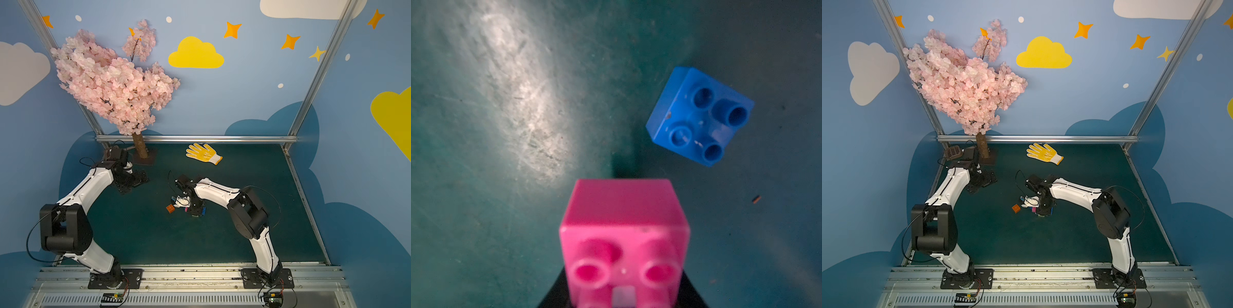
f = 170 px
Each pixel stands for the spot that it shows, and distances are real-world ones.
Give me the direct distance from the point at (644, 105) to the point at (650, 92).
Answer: 6 millimetres.
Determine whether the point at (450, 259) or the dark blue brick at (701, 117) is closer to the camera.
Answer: The dark blue brick at (701, 117).
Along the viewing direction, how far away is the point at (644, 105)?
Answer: 86 millimetres.
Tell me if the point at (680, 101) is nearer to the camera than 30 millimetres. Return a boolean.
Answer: False
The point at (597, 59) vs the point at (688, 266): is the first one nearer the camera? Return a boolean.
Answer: True
